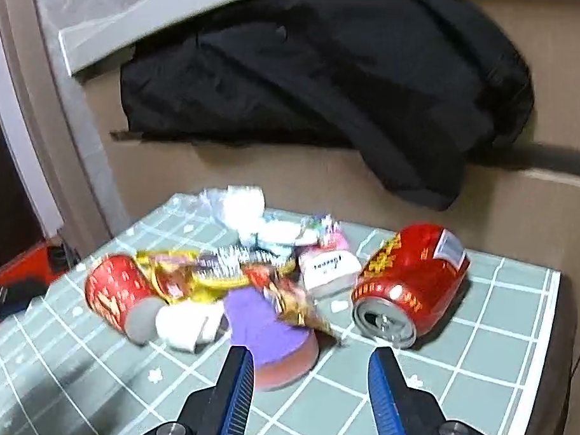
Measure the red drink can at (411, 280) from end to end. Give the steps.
Actual size ≈ 11.0 cm
Edges: (373, 339), (446, 229)
Size in pixels = √((446 − 373)² + (339 − 229)²) = 132 px
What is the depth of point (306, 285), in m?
0.358
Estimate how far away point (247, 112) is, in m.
0.432
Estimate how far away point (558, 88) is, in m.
0.244
